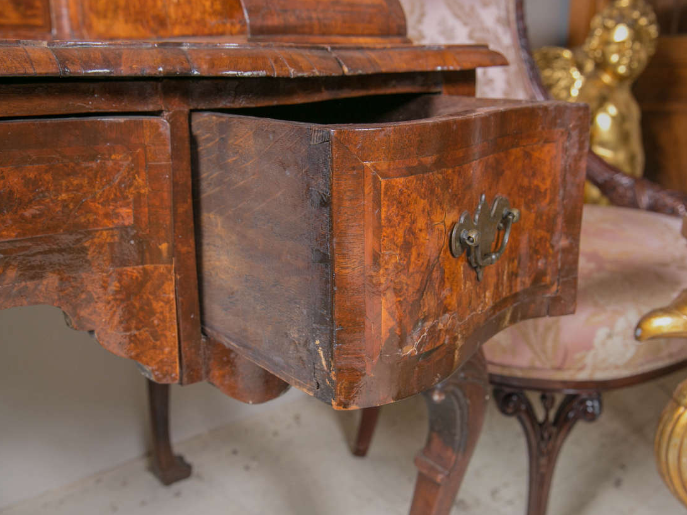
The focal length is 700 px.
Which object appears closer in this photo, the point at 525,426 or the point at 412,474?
the point at 525,426

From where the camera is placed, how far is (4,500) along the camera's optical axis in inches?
43.5

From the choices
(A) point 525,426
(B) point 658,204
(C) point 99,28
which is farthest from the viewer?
(B) point 658,204

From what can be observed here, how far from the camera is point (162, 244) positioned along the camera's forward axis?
506 millimetres

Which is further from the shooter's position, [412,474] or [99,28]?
[412,474]

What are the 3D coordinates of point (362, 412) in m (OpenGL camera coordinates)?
(0.03, -0.28, -1.26)

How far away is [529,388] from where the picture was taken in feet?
2.91

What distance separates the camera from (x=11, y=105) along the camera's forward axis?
0.42 m

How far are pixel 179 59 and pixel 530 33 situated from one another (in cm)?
153

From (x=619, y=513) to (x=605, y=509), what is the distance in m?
0.02

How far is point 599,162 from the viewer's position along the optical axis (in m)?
1.23

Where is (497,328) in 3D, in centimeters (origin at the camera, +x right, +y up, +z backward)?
(13, -6, -58)

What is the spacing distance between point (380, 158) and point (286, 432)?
107 centimetres

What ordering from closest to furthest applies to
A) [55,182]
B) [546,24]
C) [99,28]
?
[55,182] → [99,28] → [546,24]

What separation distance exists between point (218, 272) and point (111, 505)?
2.60 feet

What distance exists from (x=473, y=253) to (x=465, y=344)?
0.07m

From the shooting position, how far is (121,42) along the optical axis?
1.48 feet

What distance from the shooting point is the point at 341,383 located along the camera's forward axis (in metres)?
0.43

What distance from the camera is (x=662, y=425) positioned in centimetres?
73

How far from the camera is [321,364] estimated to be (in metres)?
0.44

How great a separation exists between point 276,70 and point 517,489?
3.15 feet

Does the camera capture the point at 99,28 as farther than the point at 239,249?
Yes

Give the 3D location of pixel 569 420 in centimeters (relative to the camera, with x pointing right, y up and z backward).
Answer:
(29, -21, -91)
